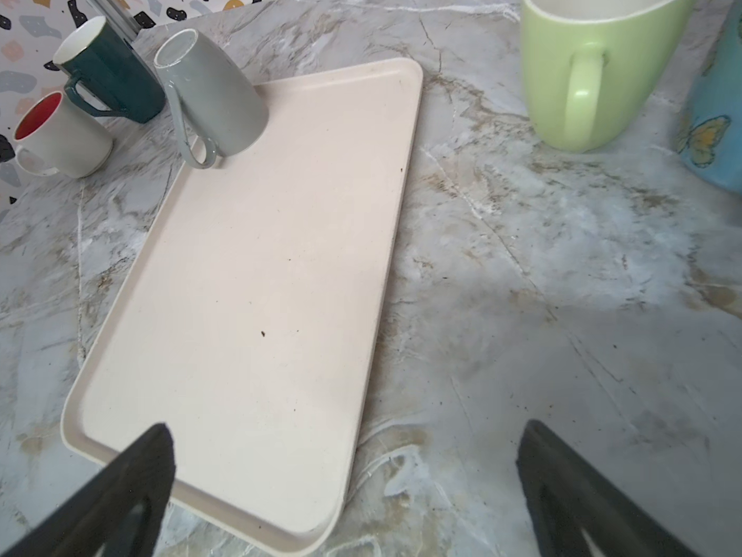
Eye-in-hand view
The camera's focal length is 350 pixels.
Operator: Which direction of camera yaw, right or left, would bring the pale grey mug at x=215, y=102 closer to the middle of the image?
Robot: Left.
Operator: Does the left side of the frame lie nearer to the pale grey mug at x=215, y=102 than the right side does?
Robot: Yes.
